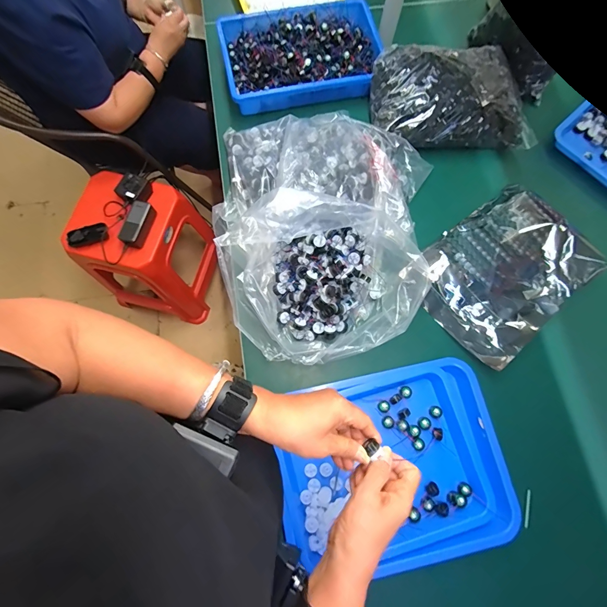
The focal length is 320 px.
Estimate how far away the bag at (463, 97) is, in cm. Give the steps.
Opposite edges: (369, 99), (522, 101)
Physical size: about 33.9 cm
Size in pixels = sqrt((522 - 369)^2 + (101 - 99)^2) = 153 px
Depth = focal length * physical size / size in pixels = 320 * 33.9 / 153 = 70.9 cm
